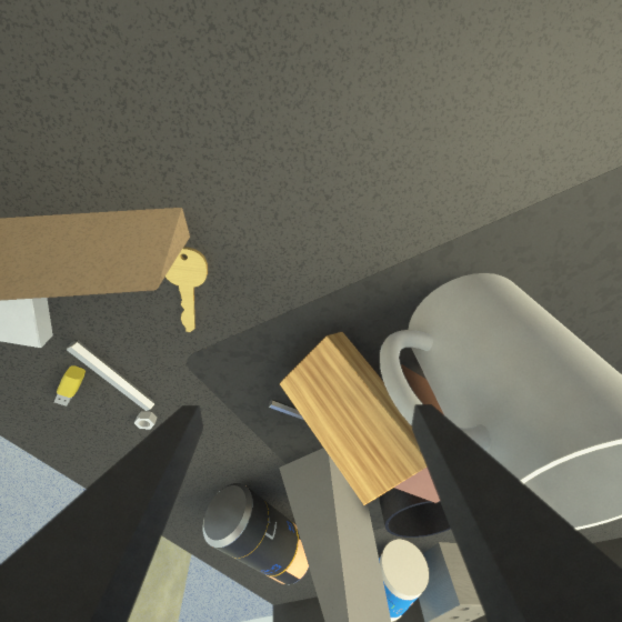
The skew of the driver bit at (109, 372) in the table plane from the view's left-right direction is 64°.
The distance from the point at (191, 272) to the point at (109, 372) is 9.9 centimetres.
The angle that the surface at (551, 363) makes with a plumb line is 0°.
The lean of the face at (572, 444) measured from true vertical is 0°.
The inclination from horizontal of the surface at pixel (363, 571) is 90°.
